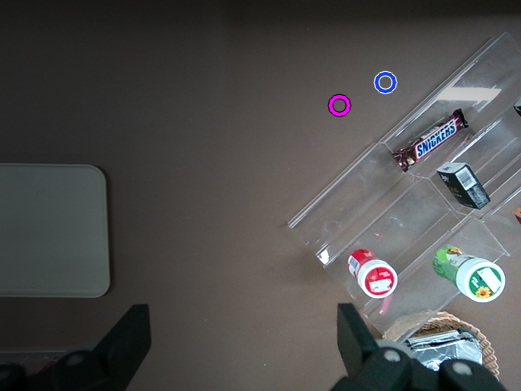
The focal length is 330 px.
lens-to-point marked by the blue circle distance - 591 millimetres
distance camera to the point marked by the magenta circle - 596 millimetres
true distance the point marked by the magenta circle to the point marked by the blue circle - 90 millimetres
